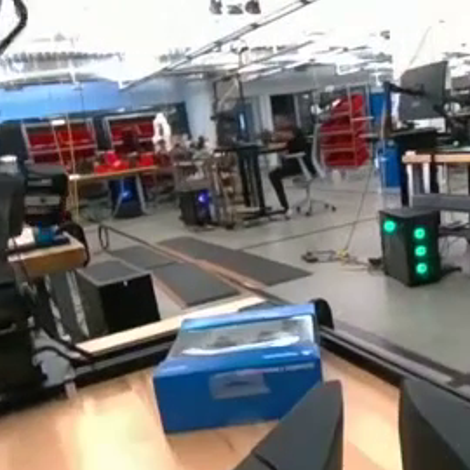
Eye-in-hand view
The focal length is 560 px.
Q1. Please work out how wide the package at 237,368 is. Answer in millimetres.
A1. 171 mm.

